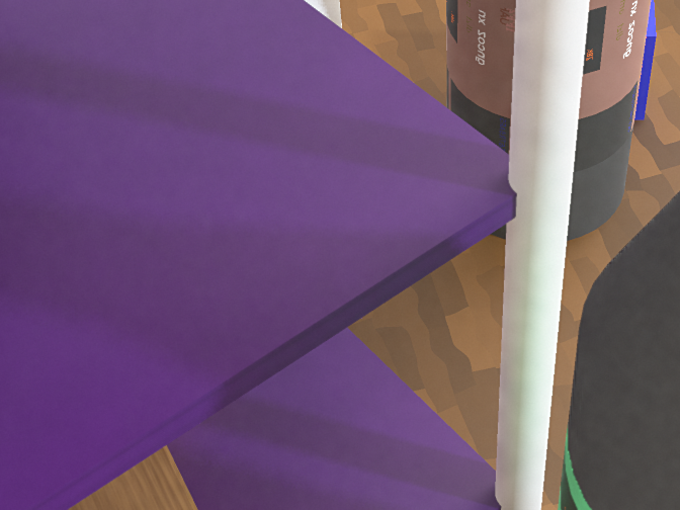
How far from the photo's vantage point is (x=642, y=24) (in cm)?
47.1

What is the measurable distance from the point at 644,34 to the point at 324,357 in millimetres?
170

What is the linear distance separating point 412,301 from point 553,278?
0.17 metres

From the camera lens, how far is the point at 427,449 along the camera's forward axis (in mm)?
460

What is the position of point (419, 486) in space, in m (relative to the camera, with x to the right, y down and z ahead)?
(0.028, 0.081, 0.451)

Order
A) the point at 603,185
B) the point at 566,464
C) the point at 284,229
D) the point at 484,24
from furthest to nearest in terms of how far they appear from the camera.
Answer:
the point at 603,185
the point at 484,24
the point at 284,229
the point at 566,464

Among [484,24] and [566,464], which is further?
[484,24]

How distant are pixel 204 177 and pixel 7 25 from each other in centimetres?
9.6

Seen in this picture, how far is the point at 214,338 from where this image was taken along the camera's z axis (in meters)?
0.30

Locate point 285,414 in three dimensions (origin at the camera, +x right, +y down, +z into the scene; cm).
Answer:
(-2.0, 5.9, 47.5)

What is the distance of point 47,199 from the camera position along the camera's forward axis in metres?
0.34

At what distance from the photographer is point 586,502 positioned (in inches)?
11.13

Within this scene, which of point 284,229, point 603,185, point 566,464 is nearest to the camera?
point 566,464

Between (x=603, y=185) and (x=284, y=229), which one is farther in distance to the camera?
(x=603, y=185)

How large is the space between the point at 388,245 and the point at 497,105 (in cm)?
18.0

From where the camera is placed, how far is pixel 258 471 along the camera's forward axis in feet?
1.51

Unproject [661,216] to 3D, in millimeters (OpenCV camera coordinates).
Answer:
(63, -8, 251)

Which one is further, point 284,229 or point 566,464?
point 284,229

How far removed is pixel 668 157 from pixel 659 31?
3.41 inches

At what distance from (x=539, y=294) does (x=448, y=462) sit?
121 millimetres

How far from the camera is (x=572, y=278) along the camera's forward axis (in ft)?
1.71

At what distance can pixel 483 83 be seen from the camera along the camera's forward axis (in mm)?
482

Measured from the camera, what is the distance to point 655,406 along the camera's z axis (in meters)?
0.24
